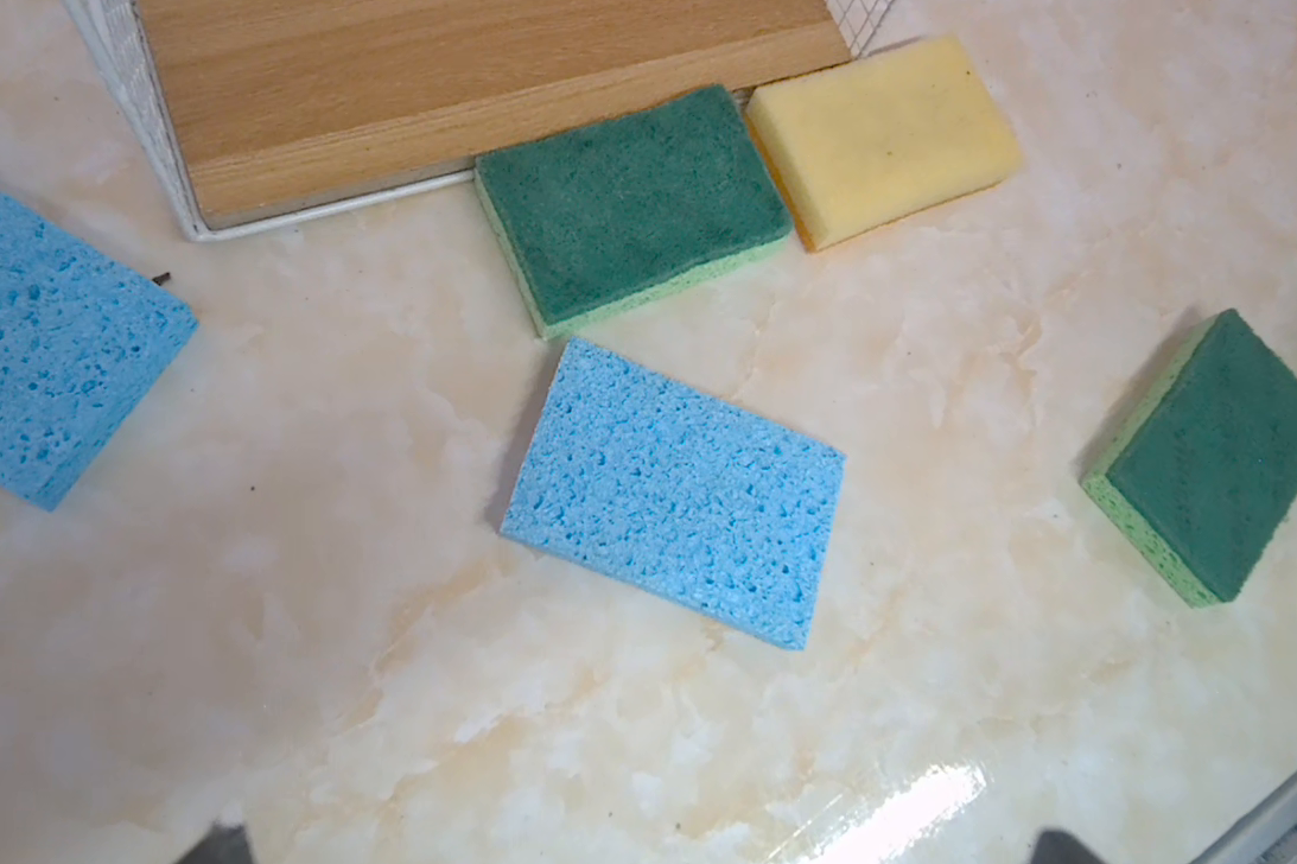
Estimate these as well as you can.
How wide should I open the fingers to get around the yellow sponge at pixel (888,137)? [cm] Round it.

about 7 centimeters

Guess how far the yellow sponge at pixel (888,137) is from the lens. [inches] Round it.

about 14 inches

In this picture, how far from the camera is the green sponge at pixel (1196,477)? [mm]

about 342 millimeters

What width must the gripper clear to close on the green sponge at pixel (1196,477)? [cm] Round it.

about 8 centimeters

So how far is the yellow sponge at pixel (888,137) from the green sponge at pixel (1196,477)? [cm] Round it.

about 19 centimeters

